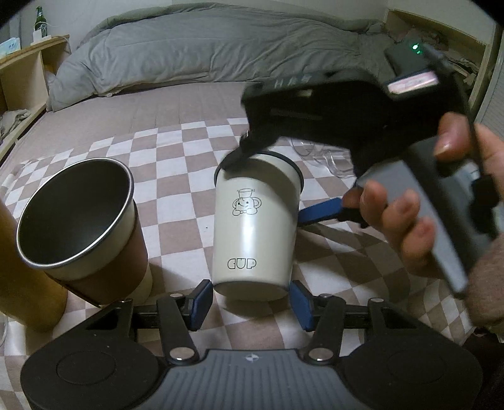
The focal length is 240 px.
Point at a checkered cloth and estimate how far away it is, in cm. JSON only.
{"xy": [176, 189], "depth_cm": 26.3}
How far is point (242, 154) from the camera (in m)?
0.15
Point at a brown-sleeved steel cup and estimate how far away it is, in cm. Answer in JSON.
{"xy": [79, 227], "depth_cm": 14.1}
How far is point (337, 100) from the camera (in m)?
0.10
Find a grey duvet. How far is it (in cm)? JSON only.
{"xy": [205, 54], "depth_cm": 70.5}
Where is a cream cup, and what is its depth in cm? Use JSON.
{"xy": [255, 227], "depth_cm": 14.2}
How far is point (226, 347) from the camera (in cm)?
16.4
